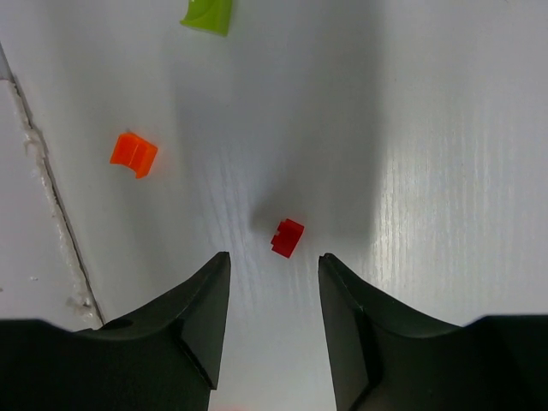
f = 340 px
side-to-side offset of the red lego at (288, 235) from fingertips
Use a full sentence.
Compared with the fingertips, the red lego at (288, 235) sits off to the side by 0.3 inches to the right.
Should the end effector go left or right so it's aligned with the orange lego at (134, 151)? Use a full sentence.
Relative to the end effector, the orange lego at (134, 151) falls on the left.
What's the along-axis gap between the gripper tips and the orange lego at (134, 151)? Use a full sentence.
The along-axis distance from the fingertips to the orange lego at (134, 151) works out to 1.7 inches.
